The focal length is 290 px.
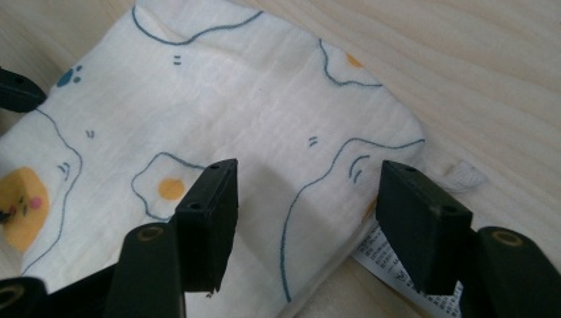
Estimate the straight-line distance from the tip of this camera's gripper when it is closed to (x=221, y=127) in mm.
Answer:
37

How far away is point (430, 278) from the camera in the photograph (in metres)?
0.067

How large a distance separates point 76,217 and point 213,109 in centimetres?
7.1

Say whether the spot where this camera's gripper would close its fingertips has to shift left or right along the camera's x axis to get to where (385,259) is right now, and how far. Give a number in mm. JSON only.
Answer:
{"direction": "right", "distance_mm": 31}

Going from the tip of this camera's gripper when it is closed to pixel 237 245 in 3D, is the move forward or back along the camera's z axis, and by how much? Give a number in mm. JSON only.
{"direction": "back", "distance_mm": 21}

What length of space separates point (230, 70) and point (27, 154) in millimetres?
102

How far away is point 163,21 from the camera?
0.421 ft

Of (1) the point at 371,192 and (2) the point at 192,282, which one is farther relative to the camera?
(1) the point at 371,192

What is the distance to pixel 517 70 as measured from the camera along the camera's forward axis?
11.8cm

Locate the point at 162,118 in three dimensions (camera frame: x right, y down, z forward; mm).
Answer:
(-49, -17, 120)

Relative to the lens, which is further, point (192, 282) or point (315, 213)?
point (315, 213)

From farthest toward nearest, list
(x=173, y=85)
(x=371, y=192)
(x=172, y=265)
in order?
(x=173, y=85), (x=371, y=192), (x=172, y=265)

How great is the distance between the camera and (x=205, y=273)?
6.5cm

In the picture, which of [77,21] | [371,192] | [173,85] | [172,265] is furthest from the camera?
[77,21]

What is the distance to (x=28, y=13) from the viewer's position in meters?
0.163

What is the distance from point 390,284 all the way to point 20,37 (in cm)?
22.5

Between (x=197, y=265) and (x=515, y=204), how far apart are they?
116 mm

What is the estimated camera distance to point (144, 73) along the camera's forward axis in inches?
5.01

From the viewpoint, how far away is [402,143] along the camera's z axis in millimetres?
97

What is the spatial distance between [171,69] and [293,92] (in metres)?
0.055

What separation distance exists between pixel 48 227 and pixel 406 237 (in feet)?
0.445

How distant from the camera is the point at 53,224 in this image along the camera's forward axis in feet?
0.384

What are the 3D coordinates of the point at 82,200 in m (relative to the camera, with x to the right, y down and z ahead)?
(-0.081, 0.017, 0.117)

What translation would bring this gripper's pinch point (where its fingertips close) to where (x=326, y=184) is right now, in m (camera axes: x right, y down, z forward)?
(0.008, 0.003, -0.007)

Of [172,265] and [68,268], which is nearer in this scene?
[172,265]

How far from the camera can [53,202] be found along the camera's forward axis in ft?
0.397

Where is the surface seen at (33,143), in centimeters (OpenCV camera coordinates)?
(-11.2, -0.7, 13.0)
